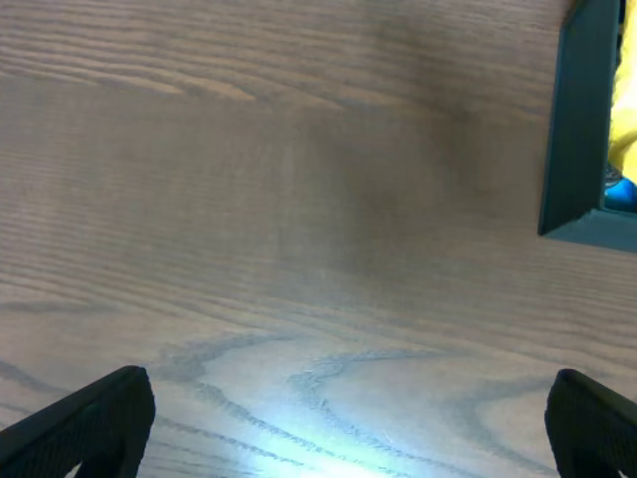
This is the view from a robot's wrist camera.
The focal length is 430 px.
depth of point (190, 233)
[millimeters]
Looks like 338mm.
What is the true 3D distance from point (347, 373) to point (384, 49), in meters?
Somewhere around 0.258m.
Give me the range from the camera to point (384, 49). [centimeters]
Looks like 35.2cm.
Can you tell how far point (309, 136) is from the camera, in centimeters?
It's roughly 34.4cm from the lens.
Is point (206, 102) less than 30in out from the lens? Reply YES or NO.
YES
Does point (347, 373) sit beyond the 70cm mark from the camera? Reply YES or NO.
NO
